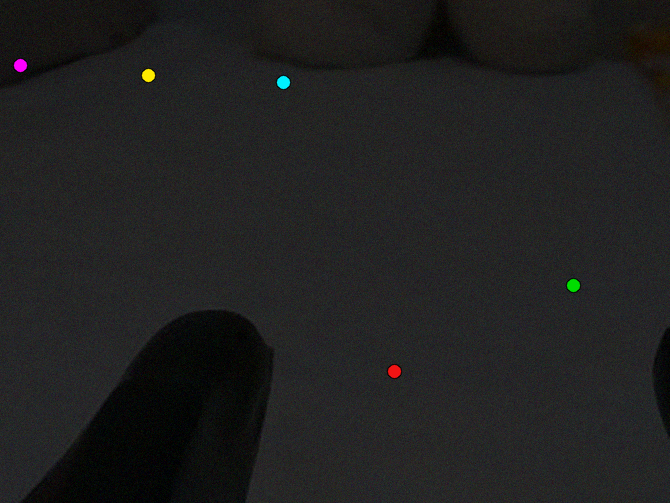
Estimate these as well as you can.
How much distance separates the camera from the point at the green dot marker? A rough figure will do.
50 cm
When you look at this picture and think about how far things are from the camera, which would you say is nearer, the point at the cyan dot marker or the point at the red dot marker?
the point at the red dot marker
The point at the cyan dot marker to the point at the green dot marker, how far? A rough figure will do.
55 cm
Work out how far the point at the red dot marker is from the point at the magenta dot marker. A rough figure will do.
74 cm
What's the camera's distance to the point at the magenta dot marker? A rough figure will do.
96 cm
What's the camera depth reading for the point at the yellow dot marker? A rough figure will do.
98 cm
